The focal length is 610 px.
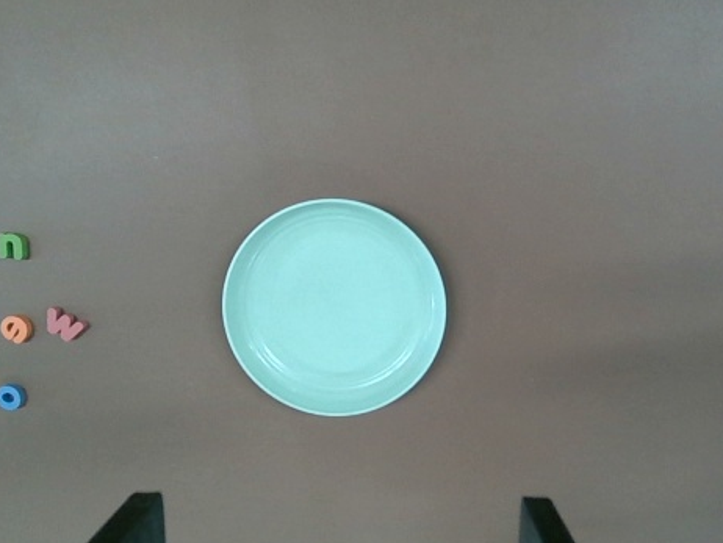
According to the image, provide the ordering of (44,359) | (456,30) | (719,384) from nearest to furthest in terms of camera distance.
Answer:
1. (456,30)
2. (719,384)
3. (44,359)

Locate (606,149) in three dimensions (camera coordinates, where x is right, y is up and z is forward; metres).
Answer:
(0.213, 0.106, 0.520)

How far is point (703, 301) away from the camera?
536mm

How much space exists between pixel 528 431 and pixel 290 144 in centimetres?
34.7

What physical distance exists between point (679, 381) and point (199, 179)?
481 millimetres

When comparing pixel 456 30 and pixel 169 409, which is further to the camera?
pixel 169 409

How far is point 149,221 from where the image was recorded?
1.847 feet

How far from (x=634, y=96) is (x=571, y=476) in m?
0.36

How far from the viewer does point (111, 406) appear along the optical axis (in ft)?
1.97

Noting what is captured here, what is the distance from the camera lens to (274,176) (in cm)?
54.7

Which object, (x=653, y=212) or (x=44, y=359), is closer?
(x=653, y=212)

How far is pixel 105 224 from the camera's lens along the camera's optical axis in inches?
22.32

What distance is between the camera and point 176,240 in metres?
0.56

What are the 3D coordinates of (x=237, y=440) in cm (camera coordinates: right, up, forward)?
(-12.2, -16.6, 59.5)

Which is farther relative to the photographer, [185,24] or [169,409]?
[169,409]

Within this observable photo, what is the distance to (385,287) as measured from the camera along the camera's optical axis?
0.55m

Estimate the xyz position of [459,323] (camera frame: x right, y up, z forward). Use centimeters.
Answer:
(9.1, -4.8, 55.7)

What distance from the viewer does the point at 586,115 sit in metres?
0.52

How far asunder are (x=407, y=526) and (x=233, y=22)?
1.637 ft

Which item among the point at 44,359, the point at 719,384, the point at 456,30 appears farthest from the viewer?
the point at 44,359

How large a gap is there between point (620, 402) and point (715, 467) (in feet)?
0.38

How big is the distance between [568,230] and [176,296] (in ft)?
1.20

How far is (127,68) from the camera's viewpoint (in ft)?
1.77
